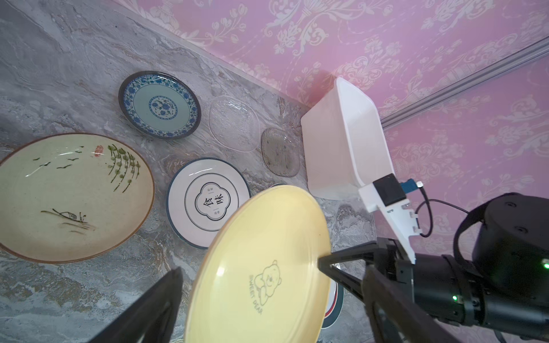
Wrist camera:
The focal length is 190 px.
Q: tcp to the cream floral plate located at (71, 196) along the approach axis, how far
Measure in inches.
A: 7.0
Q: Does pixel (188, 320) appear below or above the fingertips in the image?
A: below
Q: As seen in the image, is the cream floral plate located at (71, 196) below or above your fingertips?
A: above
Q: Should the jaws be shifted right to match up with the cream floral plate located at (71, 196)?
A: no
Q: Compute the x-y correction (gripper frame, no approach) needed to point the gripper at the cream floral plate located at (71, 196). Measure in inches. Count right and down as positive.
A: [-12.0, 3.1]
